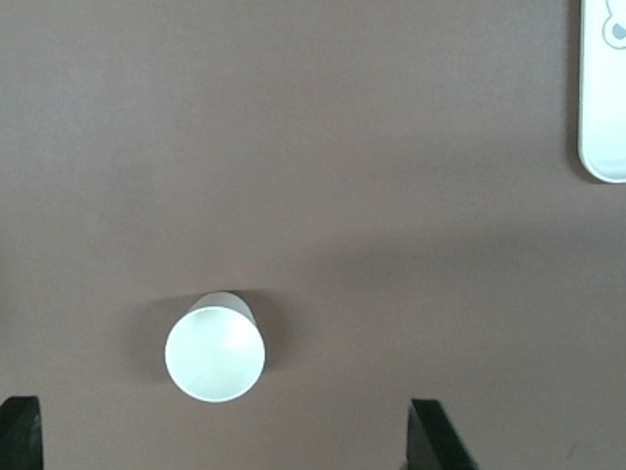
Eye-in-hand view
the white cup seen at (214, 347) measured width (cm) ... 7.6
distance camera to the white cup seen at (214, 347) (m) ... 0.482
